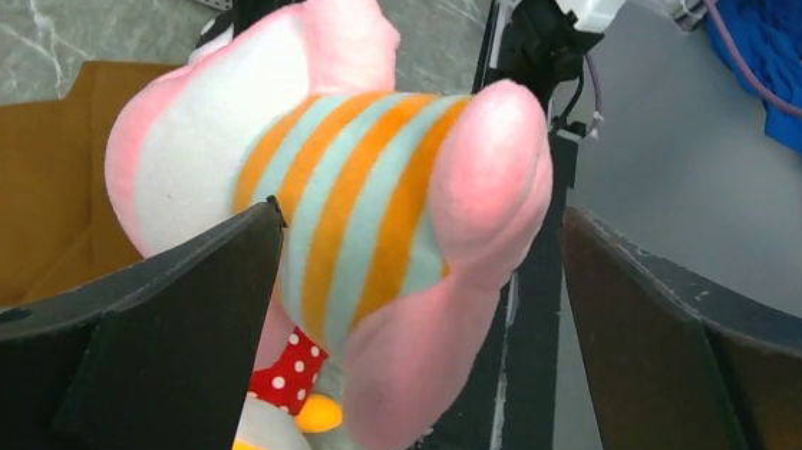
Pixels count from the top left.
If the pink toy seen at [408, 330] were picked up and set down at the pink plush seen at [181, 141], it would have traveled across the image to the left.
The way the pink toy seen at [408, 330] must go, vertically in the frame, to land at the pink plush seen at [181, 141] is up.
